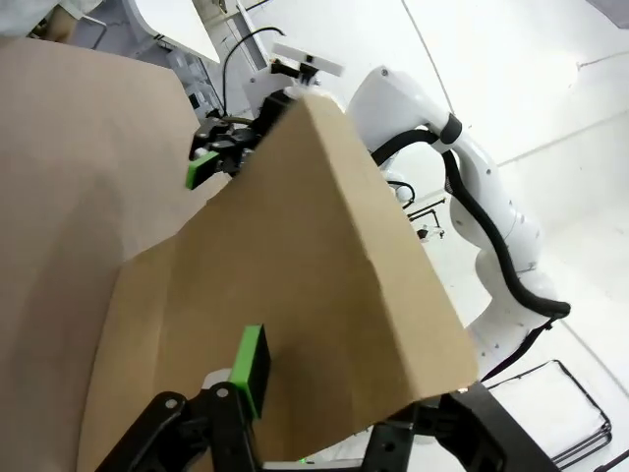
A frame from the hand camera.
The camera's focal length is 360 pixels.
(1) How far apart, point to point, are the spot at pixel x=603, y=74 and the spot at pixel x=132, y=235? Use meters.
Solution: 5.559 m
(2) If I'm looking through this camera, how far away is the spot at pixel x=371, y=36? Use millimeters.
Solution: 3460 mm
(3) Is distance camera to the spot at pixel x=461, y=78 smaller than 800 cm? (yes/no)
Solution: Yes
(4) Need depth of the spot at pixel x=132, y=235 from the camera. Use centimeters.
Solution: 37.3 cm
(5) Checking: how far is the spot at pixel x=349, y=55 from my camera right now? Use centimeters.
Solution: 354.5 cm
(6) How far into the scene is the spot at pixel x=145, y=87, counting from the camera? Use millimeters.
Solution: 518 mm
